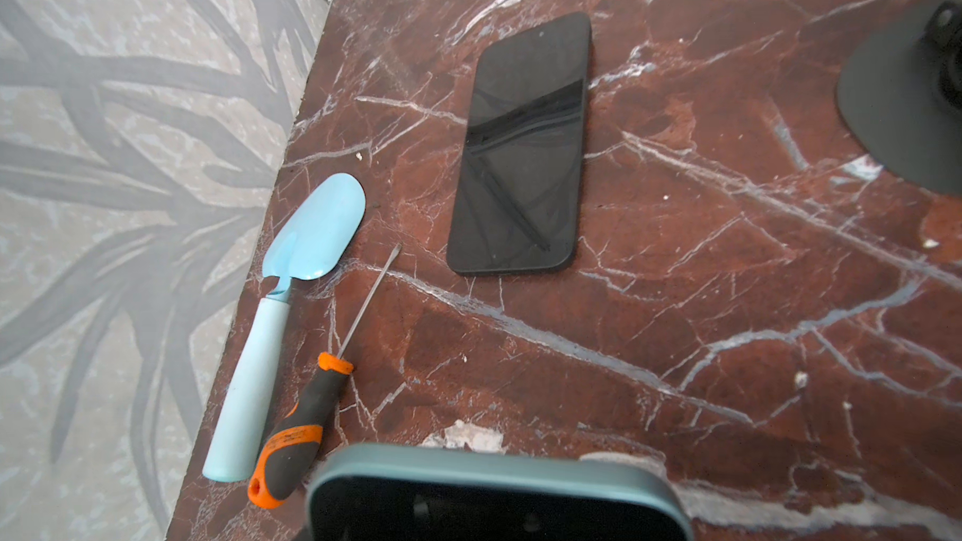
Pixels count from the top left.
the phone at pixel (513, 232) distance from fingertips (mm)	125
